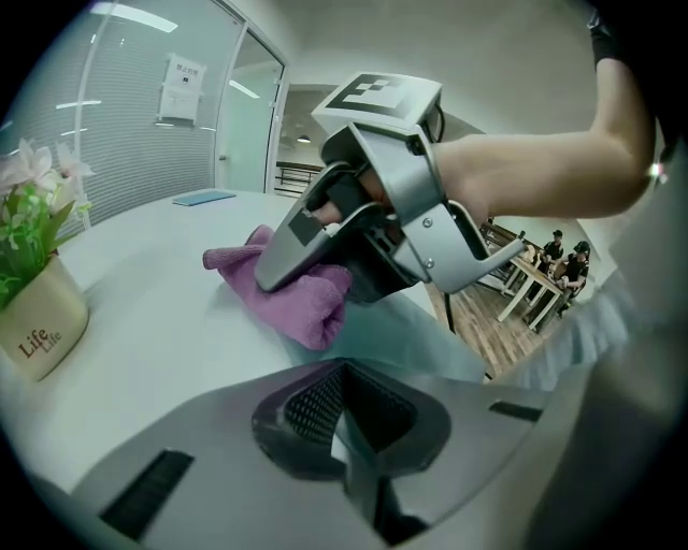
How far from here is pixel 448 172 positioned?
9.1 cm

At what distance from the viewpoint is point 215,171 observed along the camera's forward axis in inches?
46.90

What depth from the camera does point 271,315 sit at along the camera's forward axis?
0.126 m

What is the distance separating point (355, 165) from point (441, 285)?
0.106 metres

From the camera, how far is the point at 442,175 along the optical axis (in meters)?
0.093

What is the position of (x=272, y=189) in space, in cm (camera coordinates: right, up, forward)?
(-112.3, 137.6, 226.0)

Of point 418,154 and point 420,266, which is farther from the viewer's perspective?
point 420,266

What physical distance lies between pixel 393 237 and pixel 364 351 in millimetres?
103

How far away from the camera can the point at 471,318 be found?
1.690 metres

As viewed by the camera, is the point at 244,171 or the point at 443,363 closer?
the point at 443,363

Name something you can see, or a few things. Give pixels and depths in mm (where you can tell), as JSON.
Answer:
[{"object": "pale grey-blue notebook cover", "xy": [414, 338]}, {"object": "cloth", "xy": [296, 295], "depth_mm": 123}]

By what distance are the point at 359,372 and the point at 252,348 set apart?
0.097 meters

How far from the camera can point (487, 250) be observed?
92 mm

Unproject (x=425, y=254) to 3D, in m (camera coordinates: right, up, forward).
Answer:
(0.055, 0.015, 0.102)

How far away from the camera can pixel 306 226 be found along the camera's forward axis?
0.361 ft

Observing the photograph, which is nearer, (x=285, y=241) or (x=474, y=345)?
(x=285, y=241)

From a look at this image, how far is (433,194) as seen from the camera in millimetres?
87

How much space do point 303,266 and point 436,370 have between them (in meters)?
0.143
